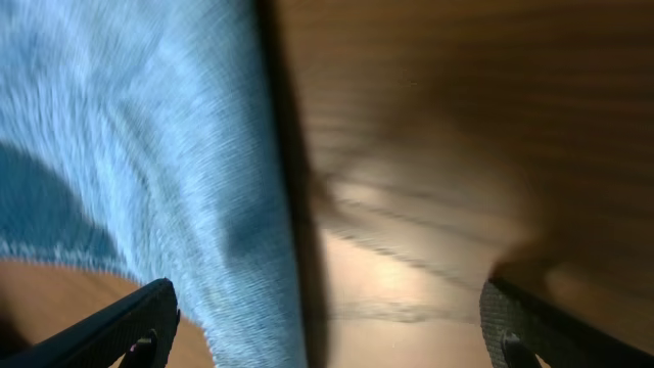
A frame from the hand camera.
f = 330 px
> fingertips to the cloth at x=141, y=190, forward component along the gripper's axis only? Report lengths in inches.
2.7
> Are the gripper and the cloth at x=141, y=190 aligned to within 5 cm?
no
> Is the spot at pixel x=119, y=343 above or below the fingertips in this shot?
below
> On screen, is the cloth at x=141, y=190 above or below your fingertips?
above
